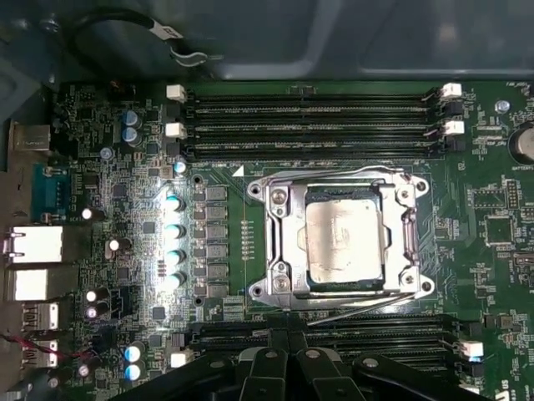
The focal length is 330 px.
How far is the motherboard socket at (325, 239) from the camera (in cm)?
18.3
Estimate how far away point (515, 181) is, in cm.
19.3
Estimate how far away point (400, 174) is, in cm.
18.9
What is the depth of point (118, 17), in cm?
13.2
